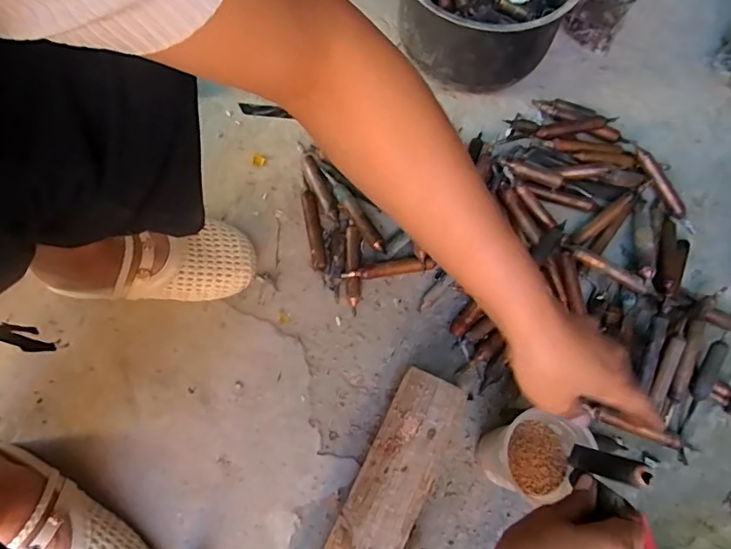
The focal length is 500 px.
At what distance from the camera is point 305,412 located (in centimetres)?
57.4

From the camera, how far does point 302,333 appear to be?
23.79 inches

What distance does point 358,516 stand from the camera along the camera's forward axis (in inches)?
19.68

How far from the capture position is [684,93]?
0.715 metres

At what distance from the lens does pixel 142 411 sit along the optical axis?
566mm

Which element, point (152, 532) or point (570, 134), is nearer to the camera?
point (152, 532)

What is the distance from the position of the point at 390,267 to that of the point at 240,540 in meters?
0.344

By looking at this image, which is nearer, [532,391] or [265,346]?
[532,391]

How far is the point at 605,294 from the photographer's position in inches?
24.38

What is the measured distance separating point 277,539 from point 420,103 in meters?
0.471

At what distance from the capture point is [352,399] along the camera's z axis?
0.586 meters

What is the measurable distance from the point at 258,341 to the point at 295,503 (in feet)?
0.605

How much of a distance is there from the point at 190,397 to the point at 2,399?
21.2 cm

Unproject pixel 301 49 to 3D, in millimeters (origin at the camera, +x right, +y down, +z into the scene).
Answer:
(-33, -114, 253)

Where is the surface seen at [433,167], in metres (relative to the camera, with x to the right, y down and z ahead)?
(0.039, -0.062, 0.290)

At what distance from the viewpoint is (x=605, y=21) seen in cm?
70.2

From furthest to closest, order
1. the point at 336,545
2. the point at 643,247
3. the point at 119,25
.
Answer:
the point at 643,247 → the point at 336,545 → the point at 119,25

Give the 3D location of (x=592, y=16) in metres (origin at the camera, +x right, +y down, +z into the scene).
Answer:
(0.322, -0.366, 0.709)

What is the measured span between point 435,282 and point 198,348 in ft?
0.972

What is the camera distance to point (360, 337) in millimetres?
608

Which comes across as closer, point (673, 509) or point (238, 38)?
point (238, 38)

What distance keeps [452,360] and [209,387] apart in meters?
0.286

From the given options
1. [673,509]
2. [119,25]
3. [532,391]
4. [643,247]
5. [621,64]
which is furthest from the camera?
[621,64]
